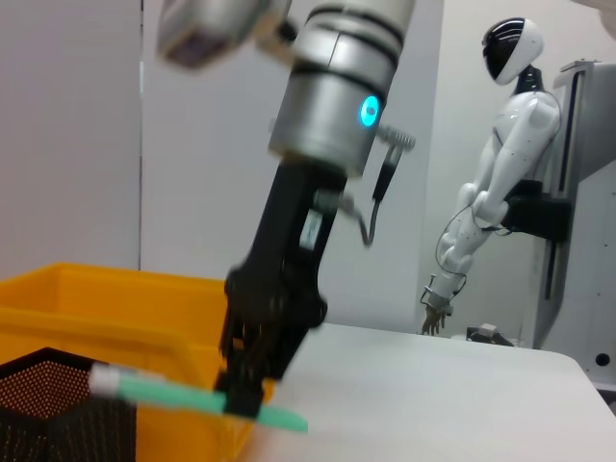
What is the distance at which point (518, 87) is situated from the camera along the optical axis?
197.6 centimetres

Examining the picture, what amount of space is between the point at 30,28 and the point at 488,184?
66.37 inches

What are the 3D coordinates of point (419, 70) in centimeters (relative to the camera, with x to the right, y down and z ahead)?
(15.1, -21.0, 75.9)

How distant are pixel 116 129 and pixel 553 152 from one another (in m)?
1.576

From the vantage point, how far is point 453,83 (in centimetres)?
241.3

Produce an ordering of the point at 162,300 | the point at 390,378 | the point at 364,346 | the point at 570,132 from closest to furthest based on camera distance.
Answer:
the point at 162,300 → the point at 390,378 → the point at 364,346 → the point at 570,132

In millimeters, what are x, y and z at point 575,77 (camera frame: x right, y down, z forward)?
(853, -488, 1851)

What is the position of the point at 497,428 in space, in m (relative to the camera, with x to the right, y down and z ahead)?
(0.175, 0.176, 0.532)

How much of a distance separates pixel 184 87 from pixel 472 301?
198.2 cm

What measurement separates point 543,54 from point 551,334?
1.129 m

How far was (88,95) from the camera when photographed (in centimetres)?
70.0

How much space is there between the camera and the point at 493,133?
204.9 centimetres

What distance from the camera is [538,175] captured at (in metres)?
1.969

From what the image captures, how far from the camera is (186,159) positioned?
82.0cm

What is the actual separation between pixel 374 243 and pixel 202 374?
0.449 meters

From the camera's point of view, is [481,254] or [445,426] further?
[481,254]

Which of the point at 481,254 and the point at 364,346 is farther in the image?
the point at 481,254

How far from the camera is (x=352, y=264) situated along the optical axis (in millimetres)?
808

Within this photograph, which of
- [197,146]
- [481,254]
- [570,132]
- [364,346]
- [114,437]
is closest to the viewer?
[114,437]

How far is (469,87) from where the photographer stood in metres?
2.404

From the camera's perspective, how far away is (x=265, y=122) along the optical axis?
31.35 inches

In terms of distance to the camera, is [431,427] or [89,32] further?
[89,32]

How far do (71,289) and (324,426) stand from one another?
25.9 cm
